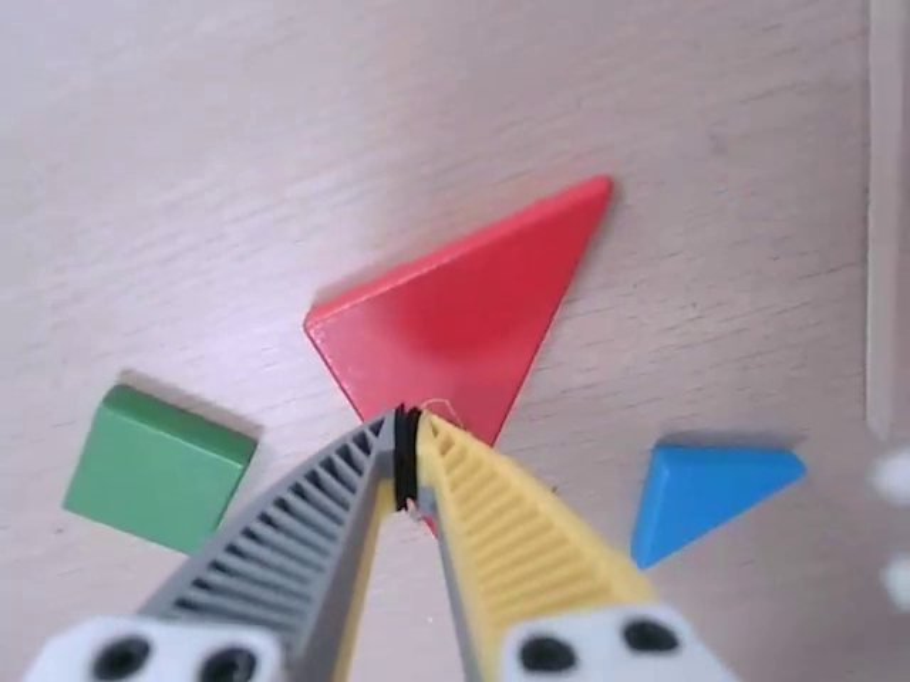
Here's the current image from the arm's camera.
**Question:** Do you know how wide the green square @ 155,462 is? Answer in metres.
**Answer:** Around 0.034 m, I'd say.

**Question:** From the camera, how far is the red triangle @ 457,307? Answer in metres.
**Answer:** Roughly 0.134 m.

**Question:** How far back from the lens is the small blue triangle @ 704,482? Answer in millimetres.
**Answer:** 152 mm or so.

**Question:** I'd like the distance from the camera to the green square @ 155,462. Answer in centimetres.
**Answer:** Roughly 15.0 cm from the viewpoint.

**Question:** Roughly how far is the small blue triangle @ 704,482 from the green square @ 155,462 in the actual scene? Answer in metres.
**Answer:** I get 0.128 m.

